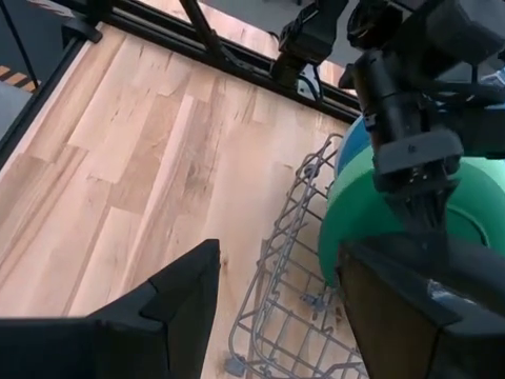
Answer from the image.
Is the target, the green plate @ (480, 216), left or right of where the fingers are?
Going by the photo, right.
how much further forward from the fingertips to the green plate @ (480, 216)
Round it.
10 in more.
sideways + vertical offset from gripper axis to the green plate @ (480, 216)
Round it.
You'd move 10 in right and 4 in down.
